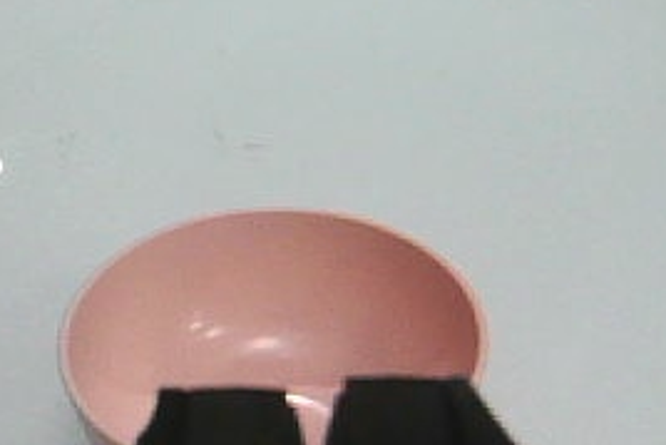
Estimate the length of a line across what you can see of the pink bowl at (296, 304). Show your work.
Actual size ~ 13.3 cm
Edges: (62, 342), (479, 332)
Size in pixels = sqrt((479 - 62)**2 + (342 - 332)**2) = 417 px
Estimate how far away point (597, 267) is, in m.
0.51
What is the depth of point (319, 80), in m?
0.65
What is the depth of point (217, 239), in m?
0.44
